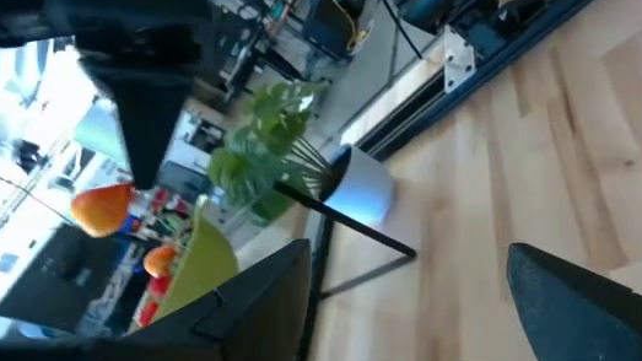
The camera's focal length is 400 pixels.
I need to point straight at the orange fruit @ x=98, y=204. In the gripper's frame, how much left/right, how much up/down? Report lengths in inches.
left by 6.7, down by 1.2
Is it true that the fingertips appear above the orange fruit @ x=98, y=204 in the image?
no
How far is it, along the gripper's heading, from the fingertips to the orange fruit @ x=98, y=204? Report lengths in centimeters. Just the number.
11.4
